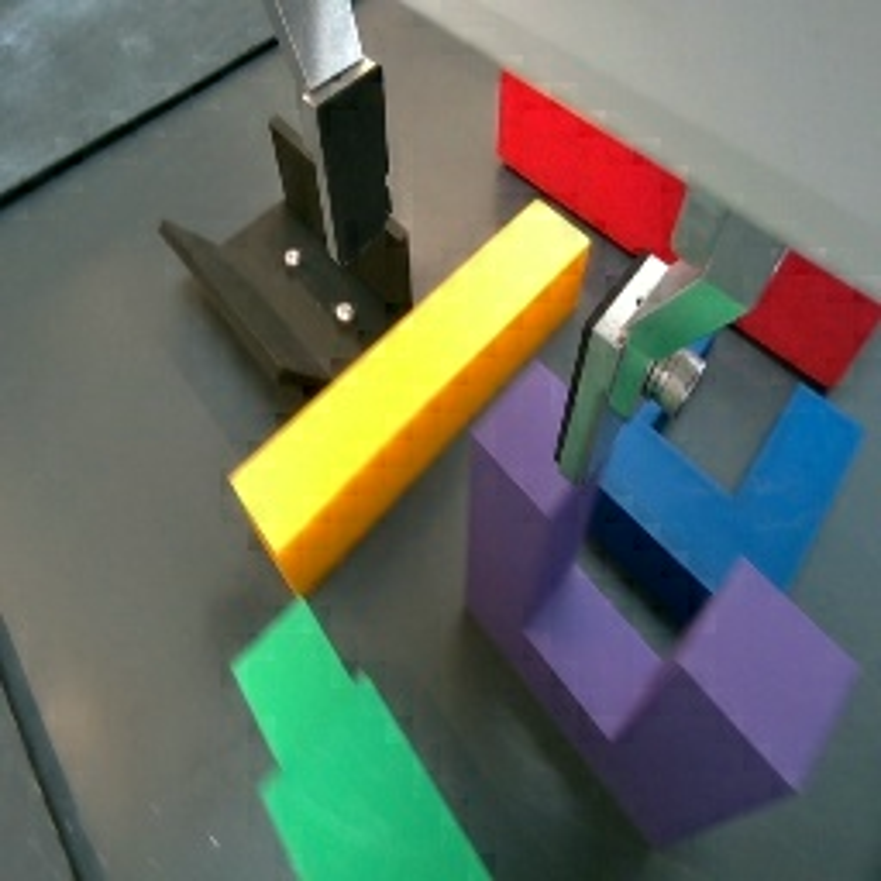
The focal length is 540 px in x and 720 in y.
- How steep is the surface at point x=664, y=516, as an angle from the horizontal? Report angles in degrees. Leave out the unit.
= 1
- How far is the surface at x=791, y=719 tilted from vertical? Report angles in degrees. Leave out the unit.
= 88
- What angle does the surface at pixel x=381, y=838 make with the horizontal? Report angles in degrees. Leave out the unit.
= 2
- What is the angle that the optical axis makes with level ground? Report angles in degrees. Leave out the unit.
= 55
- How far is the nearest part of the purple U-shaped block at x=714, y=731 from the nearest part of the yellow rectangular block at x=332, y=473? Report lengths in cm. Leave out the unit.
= 5.1
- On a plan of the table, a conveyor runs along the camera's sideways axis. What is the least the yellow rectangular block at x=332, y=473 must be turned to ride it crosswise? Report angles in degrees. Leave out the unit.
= 49
